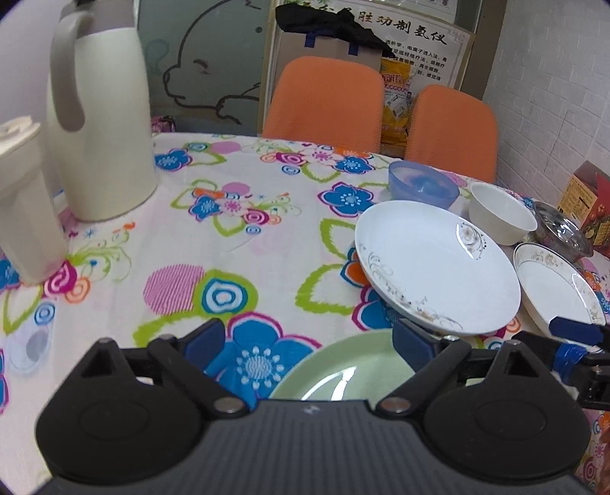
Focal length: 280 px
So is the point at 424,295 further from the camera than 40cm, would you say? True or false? False.
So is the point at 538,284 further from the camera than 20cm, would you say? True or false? True.
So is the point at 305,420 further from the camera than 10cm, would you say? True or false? False.
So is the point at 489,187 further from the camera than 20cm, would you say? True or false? True.
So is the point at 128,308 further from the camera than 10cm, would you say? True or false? True.
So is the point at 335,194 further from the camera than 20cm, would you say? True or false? True.
